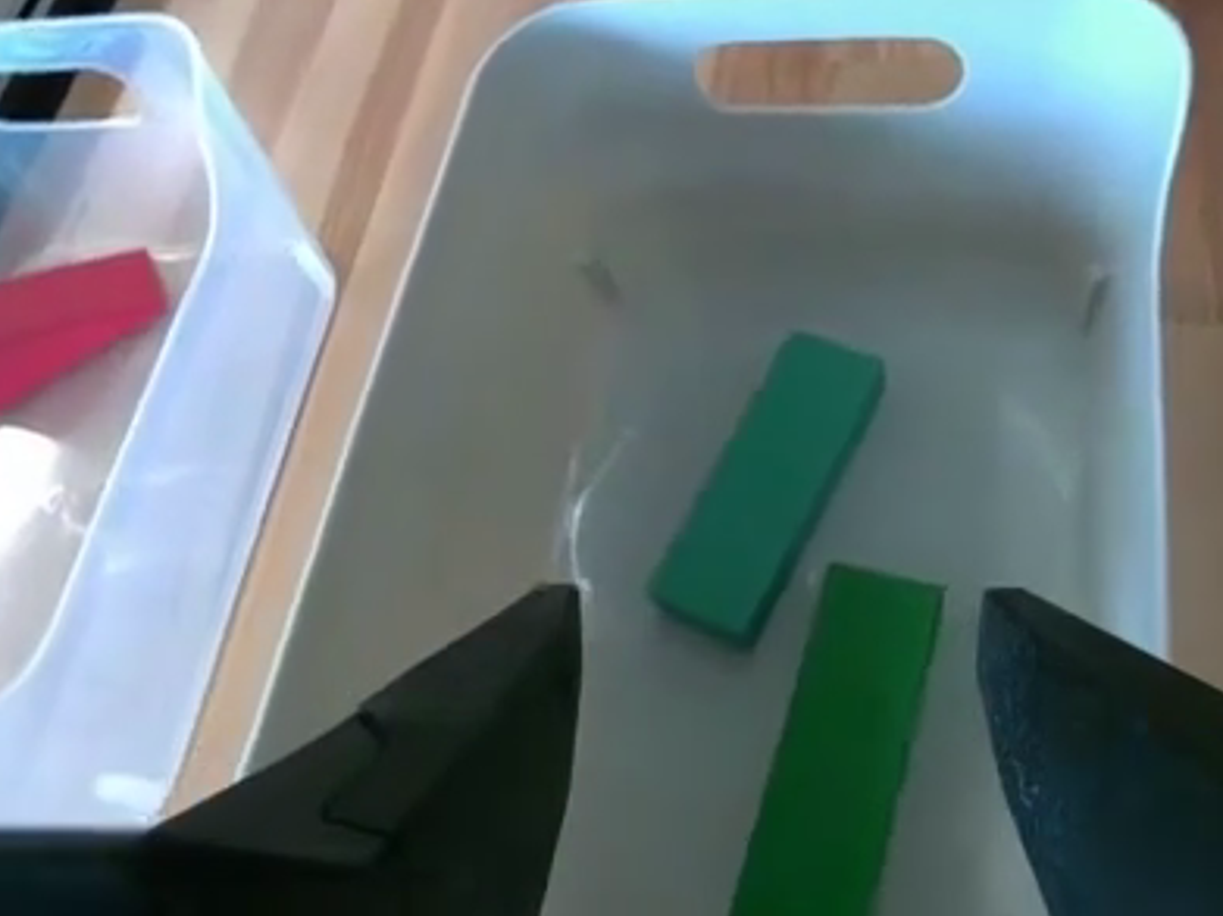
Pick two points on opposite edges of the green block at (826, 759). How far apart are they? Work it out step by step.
Actual span: about 2.5 cm
Endpoints: (778, 747), (902, 778)
Apparent span = sqrt((902 - 778)^2 + (778 - 747)^2) = 128 px
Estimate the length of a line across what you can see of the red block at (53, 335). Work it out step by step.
Actual span: about 3.2 cm
Endpoints: (40, 273), (62, 377)
Apparent span = sqrt((62 - 40)^2 + (377 - 273)^2) = 106 px
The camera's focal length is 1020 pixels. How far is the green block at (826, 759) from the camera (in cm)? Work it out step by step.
Depth = focal length * actual span / apparent span = 1020 * 2.5 / 128 = 19.9 cm
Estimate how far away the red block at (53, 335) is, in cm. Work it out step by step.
Depth = focal length * actual span / apparent span = 1020 * 3.2 / 106 = 30.8 cm
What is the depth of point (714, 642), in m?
0.229
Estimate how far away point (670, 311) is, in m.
0.268
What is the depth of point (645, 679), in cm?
22.9
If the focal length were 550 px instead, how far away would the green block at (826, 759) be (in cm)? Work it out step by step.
Depth = focal length * actual span / apparent span = 550 * 2.5 / 128 = 10.7 cm
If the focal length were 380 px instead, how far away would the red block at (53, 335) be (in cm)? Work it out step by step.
Depth = focal length * actual span / apparent span = 380 * 3.2 / 106 = 11.5 cm
